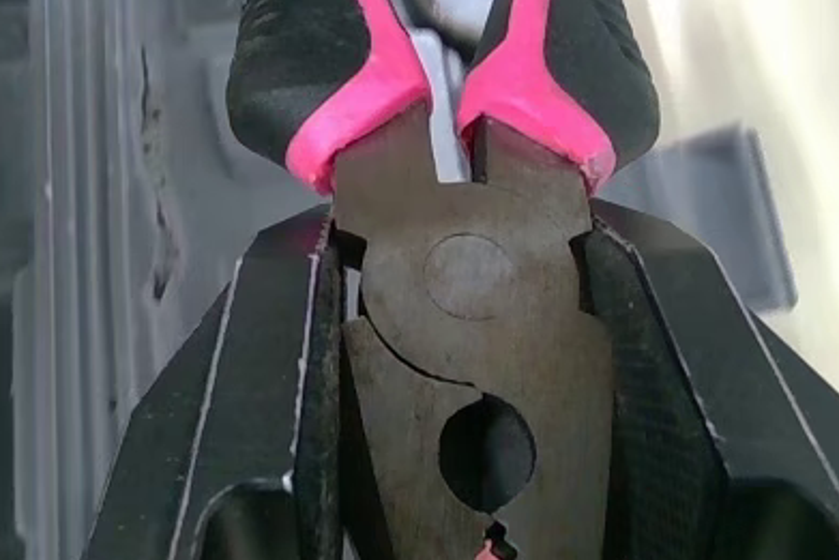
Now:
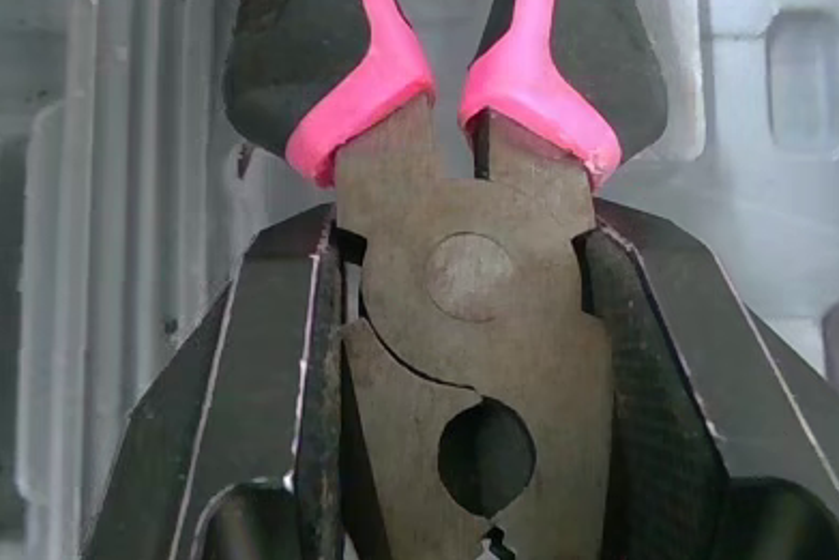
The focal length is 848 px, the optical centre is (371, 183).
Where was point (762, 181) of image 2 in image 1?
hidden
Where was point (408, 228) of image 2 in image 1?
moved
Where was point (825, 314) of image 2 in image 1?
hidden
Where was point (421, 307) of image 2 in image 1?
moved
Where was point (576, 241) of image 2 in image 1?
on the gripper
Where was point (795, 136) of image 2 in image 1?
hidden
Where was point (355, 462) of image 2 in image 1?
on the gripper
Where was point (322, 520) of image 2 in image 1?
on the gripper
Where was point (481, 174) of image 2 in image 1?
on the gripper
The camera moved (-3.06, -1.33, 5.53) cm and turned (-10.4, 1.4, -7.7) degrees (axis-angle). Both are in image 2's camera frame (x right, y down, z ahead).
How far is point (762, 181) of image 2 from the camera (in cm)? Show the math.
Match in image 1: hidden, so can't triangulate
Depth ≈ 13.4 cm
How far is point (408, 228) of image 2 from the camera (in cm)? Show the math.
Match in image 1: it moved, so can't triangulate
Depth ≈ 8.2 cm
